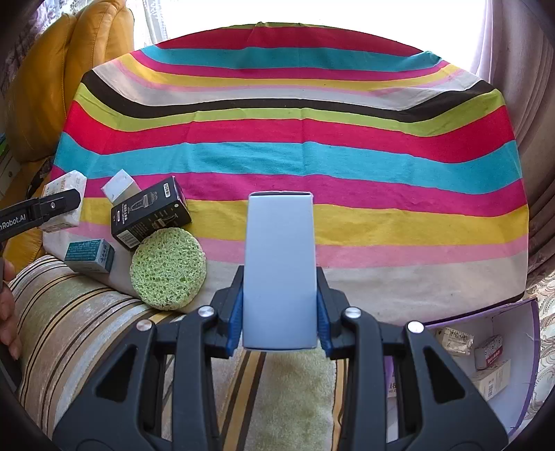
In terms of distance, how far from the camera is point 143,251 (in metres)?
0.18

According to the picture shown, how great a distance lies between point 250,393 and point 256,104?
1.350ft

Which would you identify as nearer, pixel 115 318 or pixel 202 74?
pixel 115 318

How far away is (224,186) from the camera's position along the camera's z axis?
237 mm

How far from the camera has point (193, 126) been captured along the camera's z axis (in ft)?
1.05

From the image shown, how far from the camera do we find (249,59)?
446 millimetres

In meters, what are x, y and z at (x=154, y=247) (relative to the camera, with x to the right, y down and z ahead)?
(-0.121, 0.030, 0.179)

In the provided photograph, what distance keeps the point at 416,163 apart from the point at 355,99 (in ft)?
0.68

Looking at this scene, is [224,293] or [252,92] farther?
[252,92]

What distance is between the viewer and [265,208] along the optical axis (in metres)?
0.11

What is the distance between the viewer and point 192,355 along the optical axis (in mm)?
54

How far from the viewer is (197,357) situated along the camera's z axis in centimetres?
5.3

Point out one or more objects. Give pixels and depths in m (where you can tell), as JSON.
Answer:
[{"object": "small white cube box", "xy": [120, 185], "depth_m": 0.203}, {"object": "round green sponge", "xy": [167, 269], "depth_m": 0.167}, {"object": "purple-rimmed open box", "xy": [513, 364]}, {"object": "tissue pack", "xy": [70, 183]}, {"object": "striped cushion", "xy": [87, 323]}, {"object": "teal box", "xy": [90, 255]}]

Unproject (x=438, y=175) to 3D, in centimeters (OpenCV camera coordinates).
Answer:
(23.4, -6.0, 25.0)

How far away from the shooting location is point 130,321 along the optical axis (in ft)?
0.40

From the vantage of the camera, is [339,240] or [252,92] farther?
[252,92]

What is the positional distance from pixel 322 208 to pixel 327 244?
0.04m

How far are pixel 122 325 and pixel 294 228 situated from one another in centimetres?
14.9
